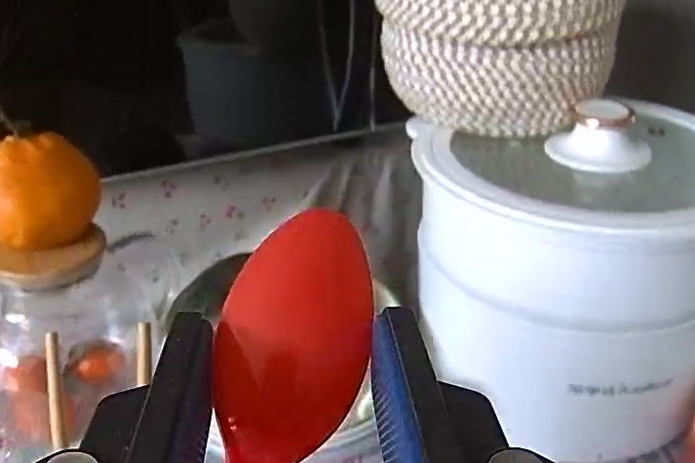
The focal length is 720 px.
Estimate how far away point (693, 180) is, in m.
0.385
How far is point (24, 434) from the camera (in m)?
0.434
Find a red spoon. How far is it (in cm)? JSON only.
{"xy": [294, 330], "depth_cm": 11.8}
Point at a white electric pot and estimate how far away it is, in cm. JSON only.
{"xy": [582, 260], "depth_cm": 34.4}
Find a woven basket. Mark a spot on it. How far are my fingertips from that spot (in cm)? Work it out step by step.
Where the fingertips would meet: pixel (302, 333), depth ≈ 12.9 cm
Woven basket: pixel (500, 31), depth ≈ 40.1 cm
Ahead = object depth - fingertip depth = 40.1 - 12.9 = 27.2 cm
Right of the fingertips ≈ 11.6 cm
Down from the fingertips ≈ -9.6 cm
Straight-line distance = √(ahead² + right² + down²) = √(27.2² + 11.6² + (-9.6)²) = 31.1 cm
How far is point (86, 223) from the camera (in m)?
0.446
